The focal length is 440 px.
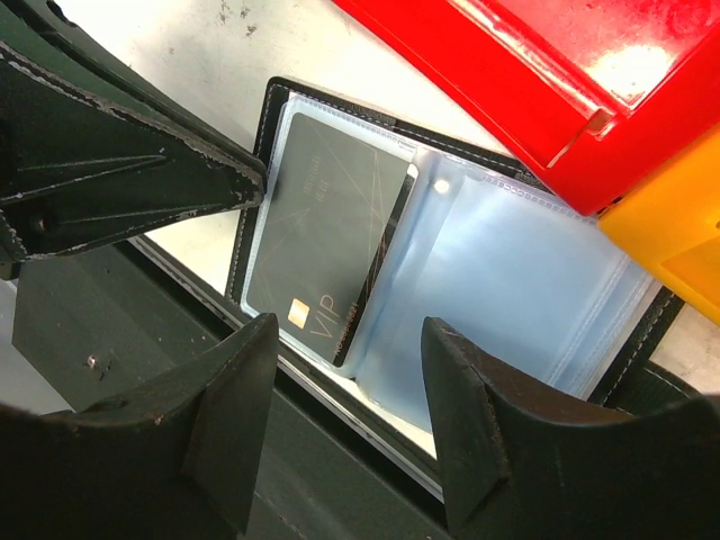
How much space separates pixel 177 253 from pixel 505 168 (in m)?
0.164

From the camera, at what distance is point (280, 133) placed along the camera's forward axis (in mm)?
174

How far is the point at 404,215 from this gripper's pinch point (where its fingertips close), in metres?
0.042

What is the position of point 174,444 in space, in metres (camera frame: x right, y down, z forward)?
(-0.027, 0.026, 0.064)

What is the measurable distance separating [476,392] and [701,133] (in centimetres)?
5.9

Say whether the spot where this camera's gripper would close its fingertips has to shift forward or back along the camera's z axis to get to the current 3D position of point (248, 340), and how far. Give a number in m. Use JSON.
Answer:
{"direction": "back", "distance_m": 0.034}

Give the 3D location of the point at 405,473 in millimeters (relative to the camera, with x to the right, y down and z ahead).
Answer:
(21, 90, 194)

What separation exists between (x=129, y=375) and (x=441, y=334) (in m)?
0.216

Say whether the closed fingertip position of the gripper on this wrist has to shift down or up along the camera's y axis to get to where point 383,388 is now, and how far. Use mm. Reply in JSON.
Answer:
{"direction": "down", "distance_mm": 28}

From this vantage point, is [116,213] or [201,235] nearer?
[116,213]

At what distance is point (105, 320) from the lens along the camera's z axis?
263 millimetres

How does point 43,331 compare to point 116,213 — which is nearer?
point 116,213

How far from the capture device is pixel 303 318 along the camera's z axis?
18.6 cm

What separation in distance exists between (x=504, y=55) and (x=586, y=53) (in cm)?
4.3

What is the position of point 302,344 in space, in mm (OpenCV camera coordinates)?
(-24, 33, 189)

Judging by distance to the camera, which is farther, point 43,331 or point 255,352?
point 43,331

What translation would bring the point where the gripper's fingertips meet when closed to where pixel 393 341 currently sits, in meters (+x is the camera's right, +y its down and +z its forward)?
(0.016, 0.009, 0.017)

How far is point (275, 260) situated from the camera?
7.37 inches

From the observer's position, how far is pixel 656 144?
0.262 ft

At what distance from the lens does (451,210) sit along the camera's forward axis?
0.147m

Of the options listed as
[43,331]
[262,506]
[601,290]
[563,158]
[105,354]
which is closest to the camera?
[563,158]

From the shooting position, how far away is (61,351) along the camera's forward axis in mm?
291

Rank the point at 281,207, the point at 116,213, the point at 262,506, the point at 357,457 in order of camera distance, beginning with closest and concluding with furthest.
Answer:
the point at 116,213
the point at 281,207
the point at 357,457
the point at 262,506

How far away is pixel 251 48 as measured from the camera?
0.586 ft

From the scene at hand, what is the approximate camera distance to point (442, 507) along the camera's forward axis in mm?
188

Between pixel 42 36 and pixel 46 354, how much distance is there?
0.246 meters

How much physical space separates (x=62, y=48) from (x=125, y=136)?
0.029 meters
